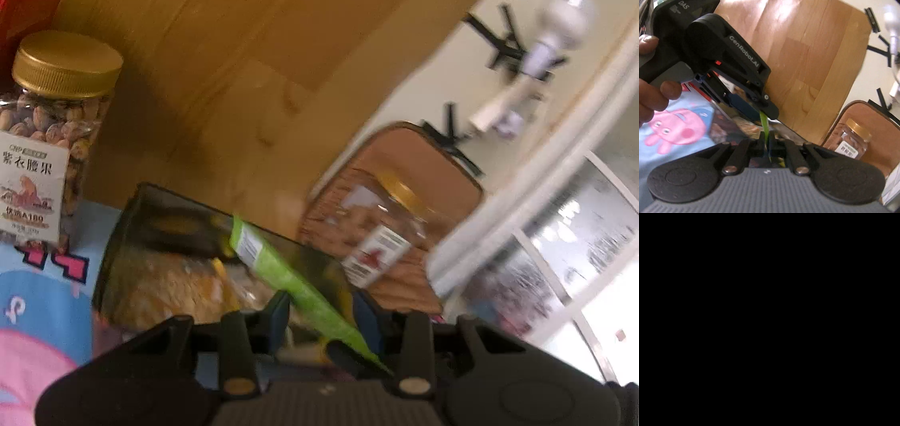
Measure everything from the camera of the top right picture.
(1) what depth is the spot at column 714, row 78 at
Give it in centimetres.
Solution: 16 centimetres
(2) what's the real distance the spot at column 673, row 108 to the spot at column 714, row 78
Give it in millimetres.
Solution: 216 millimetres
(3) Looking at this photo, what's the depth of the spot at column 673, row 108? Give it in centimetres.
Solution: 27 centimetres
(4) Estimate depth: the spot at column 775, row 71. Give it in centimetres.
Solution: 42 centimetres
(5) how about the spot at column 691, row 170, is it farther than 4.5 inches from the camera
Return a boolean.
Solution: false
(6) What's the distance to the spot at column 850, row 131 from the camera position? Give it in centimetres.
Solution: 25 centimetres
